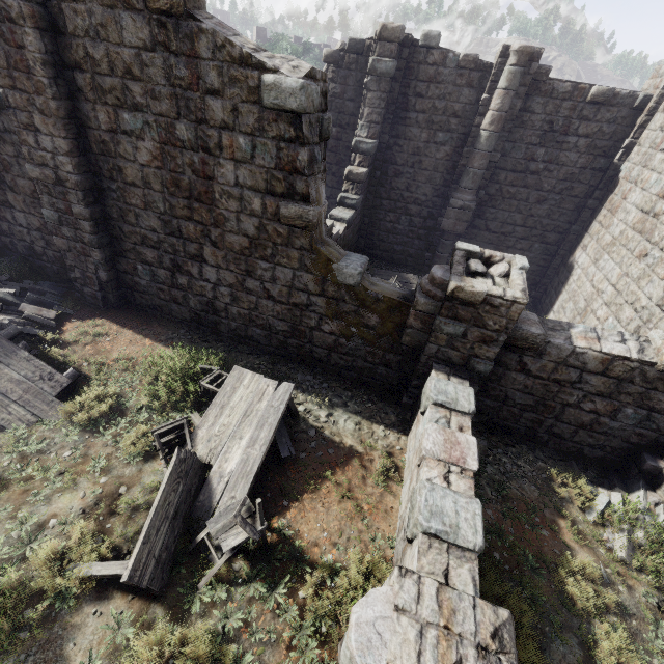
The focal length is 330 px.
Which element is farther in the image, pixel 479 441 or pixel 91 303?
pixel 91 303

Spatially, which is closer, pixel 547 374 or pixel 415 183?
pixel 547 374

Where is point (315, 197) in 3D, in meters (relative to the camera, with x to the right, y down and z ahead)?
(-0.31, -2.55, 6.30)

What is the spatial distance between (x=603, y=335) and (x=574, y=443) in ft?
8.78

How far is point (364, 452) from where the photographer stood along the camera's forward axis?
6.73 m

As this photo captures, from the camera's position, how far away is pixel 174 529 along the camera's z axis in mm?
4793

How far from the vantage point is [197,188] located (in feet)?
22.3

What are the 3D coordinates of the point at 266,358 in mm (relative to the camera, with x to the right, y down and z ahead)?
(-1712, 687, 8625)

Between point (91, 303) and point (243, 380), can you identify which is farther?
point (91, 303)

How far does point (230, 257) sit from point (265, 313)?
59.8 inches

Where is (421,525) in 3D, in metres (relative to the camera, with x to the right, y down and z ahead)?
(1.12, 2.42, 4.15)

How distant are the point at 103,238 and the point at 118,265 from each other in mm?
808

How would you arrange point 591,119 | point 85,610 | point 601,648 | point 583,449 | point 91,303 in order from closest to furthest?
point 85,610
point 601,648
point 583,449
point 91,303
point 591,119

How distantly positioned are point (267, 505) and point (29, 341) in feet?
21.5

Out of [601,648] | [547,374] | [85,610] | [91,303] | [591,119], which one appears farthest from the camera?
[591,119]

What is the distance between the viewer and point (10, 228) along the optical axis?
30.2 feet

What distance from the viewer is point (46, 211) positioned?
7.79 m

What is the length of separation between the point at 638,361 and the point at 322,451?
6064mm

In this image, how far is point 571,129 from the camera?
458 inches

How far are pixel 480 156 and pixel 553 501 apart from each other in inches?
454

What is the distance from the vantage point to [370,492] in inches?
238

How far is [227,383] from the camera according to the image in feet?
21.8

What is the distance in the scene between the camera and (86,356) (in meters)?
7.47
